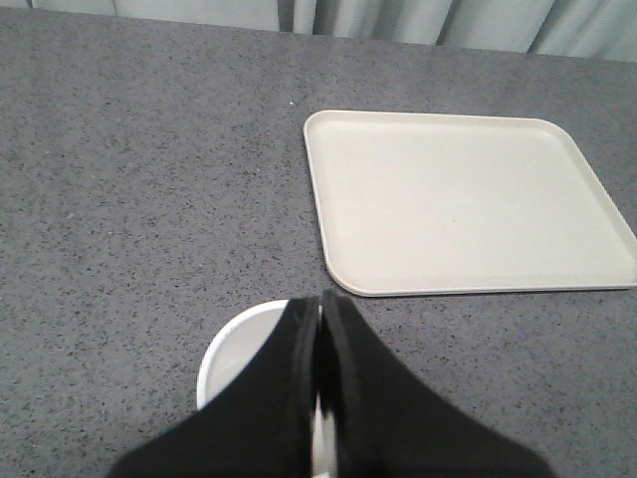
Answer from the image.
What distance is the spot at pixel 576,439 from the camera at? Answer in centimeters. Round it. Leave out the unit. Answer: 35
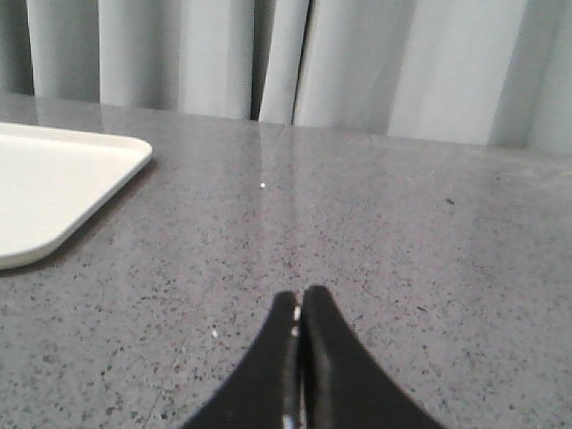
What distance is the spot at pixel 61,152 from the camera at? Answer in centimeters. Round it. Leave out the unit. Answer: 48
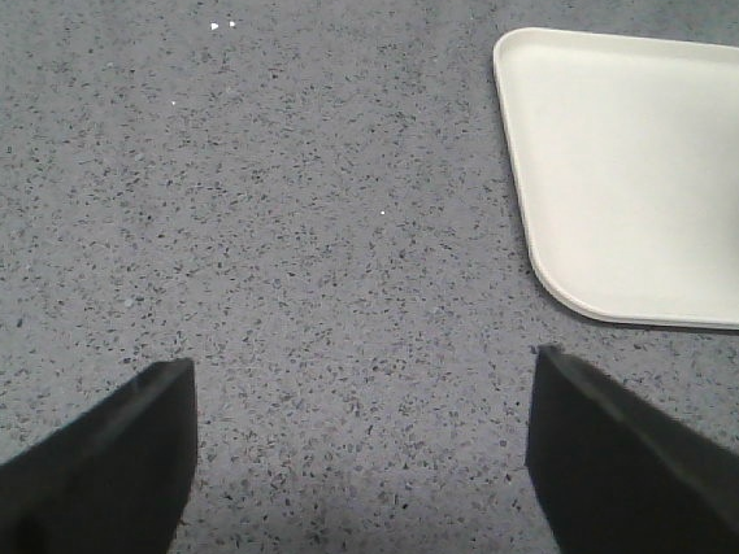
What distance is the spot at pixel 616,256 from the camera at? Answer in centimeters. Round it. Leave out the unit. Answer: 32
